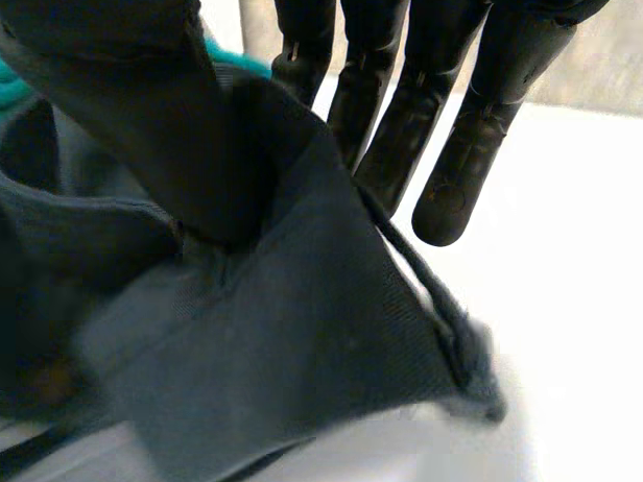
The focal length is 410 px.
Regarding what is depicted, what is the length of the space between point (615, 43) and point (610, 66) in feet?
0.09

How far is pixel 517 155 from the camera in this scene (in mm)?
395

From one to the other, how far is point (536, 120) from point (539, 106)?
0.272 ft

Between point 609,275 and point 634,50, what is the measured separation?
16.52 inches

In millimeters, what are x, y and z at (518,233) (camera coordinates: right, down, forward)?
(128, -5, 270)

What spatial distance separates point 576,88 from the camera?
1.782 feet

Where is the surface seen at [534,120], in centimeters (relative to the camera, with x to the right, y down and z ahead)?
(26.4, -14.9, 50.8)

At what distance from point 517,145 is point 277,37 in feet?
1.90

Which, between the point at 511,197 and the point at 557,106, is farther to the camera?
the point at 557,106

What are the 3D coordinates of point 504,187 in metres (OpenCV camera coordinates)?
(0.147, -0.043, 0.331)

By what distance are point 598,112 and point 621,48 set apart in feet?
0.25

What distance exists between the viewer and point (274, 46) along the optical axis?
0.83 metres

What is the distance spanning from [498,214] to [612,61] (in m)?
0.38

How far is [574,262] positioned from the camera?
0.24 m

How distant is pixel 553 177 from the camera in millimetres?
349

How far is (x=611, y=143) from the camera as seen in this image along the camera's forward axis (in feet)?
1.41

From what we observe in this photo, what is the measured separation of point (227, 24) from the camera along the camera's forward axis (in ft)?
2.69

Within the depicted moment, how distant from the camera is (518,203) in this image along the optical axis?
30.6cm

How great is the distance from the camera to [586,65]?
527 millimetres
